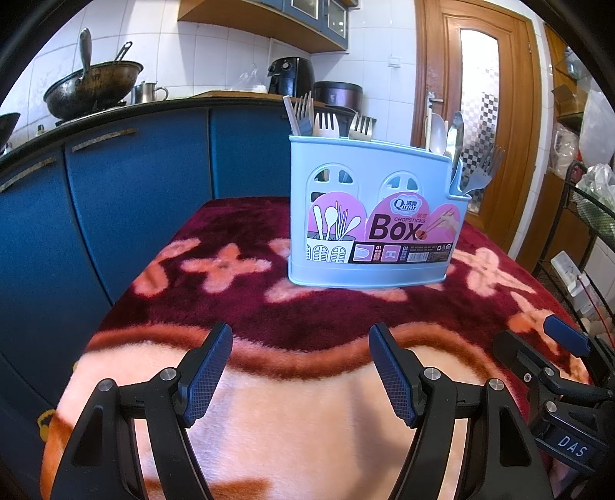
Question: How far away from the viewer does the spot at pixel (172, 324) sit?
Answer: 170 millimeters

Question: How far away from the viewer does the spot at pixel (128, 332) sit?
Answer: 153 millimeters

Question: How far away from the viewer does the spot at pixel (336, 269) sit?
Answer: 230 millimeters

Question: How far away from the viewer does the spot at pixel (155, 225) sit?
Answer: 502 millimeters

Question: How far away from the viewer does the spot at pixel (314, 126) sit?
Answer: 211 millimeters

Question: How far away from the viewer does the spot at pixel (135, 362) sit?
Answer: 131 millimeters

